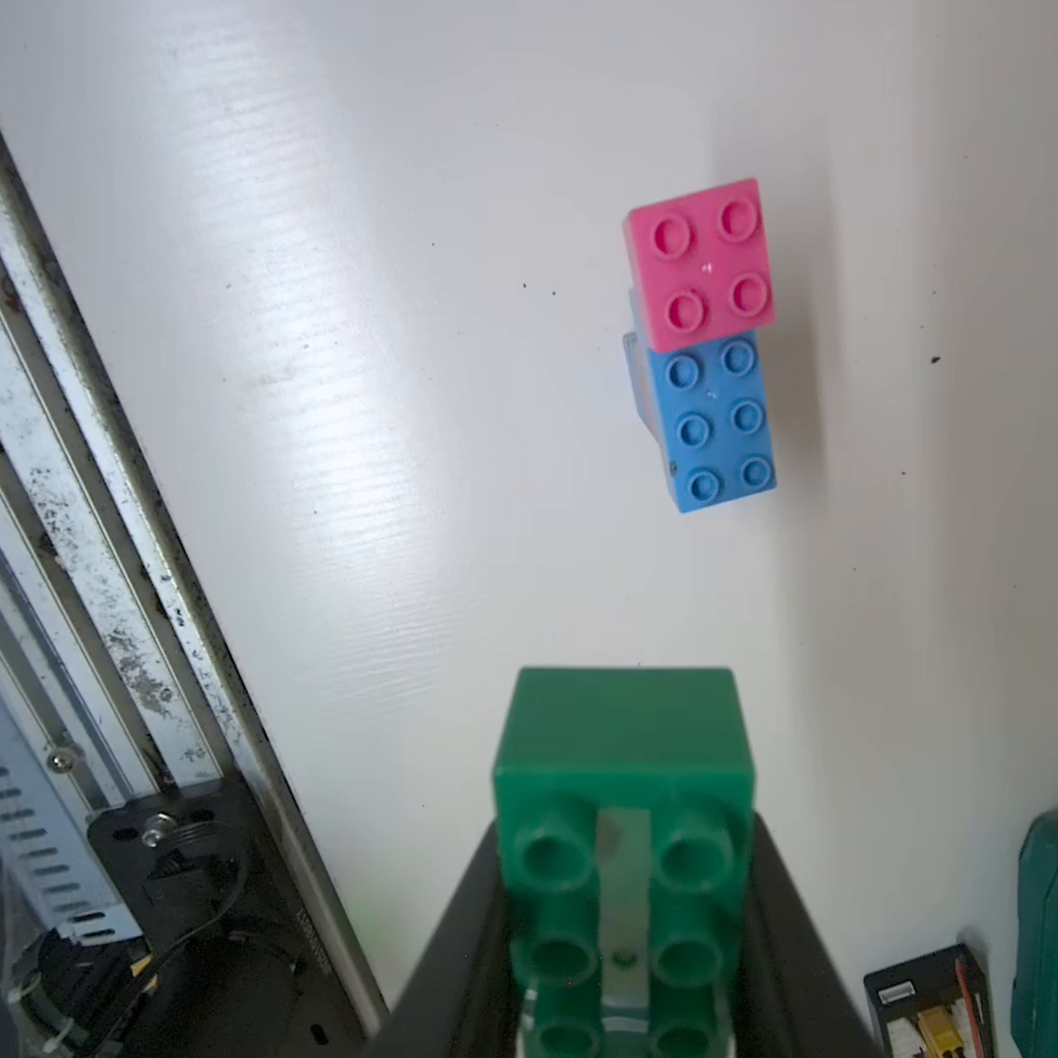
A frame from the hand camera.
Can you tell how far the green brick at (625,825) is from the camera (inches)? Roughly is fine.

3 in

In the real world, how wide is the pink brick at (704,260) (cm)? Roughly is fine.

4 cm

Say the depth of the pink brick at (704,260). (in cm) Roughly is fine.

16 cm

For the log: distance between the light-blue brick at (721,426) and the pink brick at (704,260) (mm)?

44 mm

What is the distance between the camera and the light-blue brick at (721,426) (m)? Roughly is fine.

0.18 m

